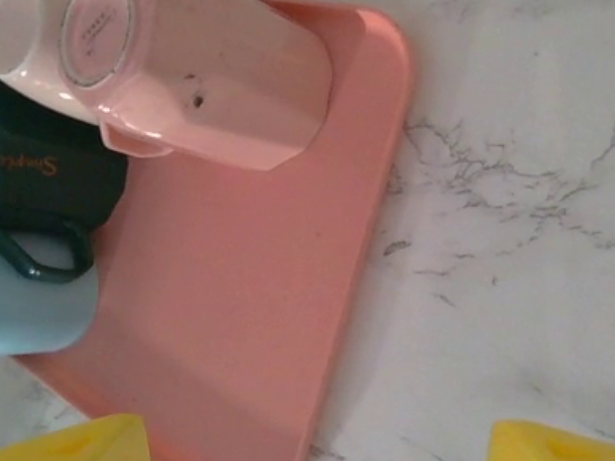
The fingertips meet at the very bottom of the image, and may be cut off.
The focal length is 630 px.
Tell me whether the jaws would still fall short of the pink mug at [181, 62] once pushed 13 centimeters along their axis.
Answer:
Yes
which way to nudge the arm for the pink tray at [231, 266], left or right
Answer:
Left!
How much farther forward along the gripper's axis is the pink tray at [231, 266] than the fingertips? Round it.
Answer:
The pink tray at [231, 266] is 23 centimeters ahead.
Give the two-axis move, ignoring depth, that centers the gripper on the pink mug at [181, 62]. Round it.
Answer:
Needs 5 centimeters left and 2 centimeters up to point at the pink mug at [181, 62].
